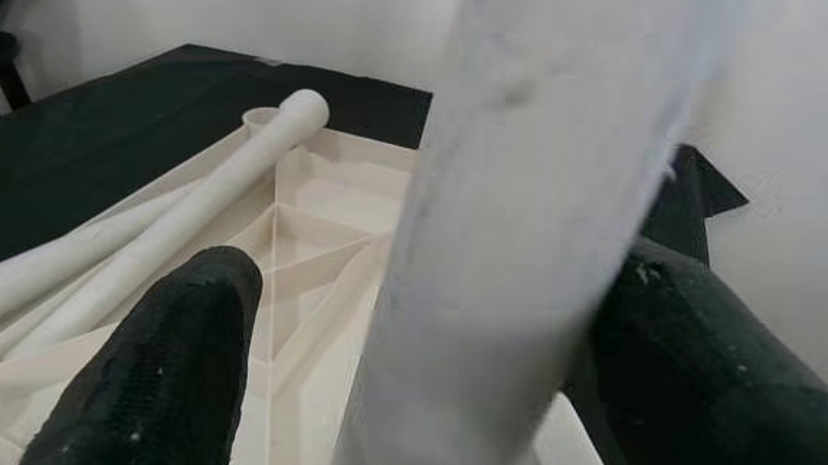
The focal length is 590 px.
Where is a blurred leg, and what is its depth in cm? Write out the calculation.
Location: (539, 210)
Edge pixels: (427, 123), (640, 225)
Apparent span = sqrt((640 - 427)^2 + (225 - 123)^2) = 236 px
True span ≈ 3.0 cm
Distance = focal length * true span / apparent span = 590 * 3.0 / 236 = 7.5 cm
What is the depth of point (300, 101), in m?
0.612
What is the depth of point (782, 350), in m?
0.065
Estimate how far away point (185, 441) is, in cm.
6.6
